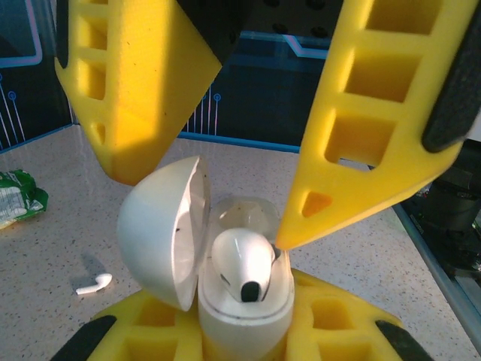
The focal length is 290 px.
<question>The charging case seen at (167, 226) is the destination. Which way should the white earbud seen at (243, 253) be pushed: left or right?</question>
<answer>Left</answer>
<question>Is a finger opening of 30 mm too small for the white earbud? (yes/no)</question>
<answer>No</answer>
